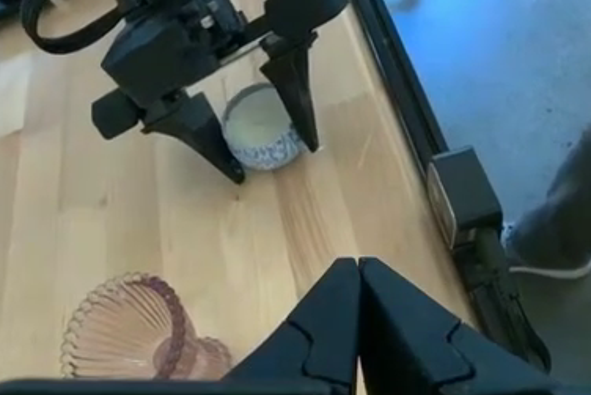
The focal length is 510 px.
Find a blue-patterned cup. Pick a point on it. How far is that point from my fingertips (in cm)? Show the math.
Where the fingertips would meet: at (353, 280), depth: about 11.0 cm
Blue-patterned cup: at (263, 132), depth: about 36.7 cm
Forward = object depth - fingertip depth = 36.7 - 11.0 = 25.7 cm
Right of the fingertips: about -4.1 cm
Down from the fingertips: about -6.1 cm
Total distance = sqrt(forward^2 + right^2 + down^2) = sqrt(25.7^2 + (-4.1)^2 + (-6.1)^2) = 26.7 cm
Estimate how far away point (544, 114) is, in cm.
124.1
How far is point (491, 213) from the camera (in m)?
0.261
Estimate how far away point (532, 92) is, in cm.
127.9
